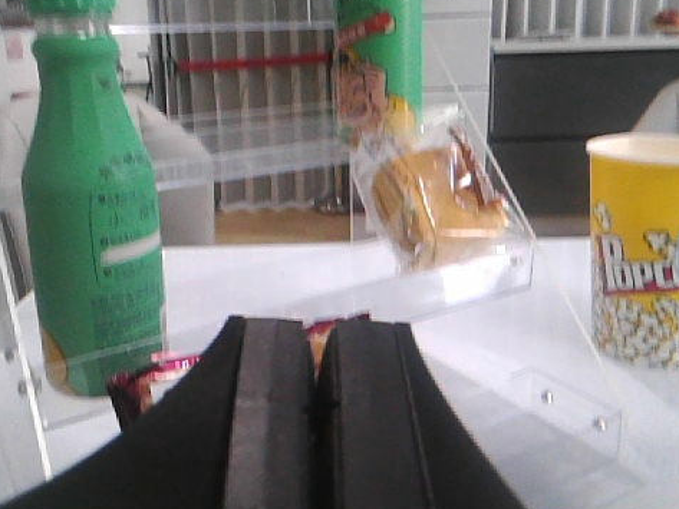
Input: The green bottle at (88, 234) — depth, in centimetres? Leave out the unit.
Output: 34.1
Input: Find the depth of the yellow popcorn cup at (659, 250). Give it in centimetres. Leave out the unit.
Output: 56.5
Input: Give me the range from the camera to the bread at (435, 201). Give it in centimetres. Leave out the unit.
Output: 46.3
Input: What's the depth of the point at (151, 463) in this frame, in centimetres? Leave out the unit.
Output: 7.8
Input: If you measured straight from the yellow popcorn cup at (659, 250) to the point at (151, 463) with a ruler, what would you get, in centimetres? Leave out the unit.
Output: 55.8
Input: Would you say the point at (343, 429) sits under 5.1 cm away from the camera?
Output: no
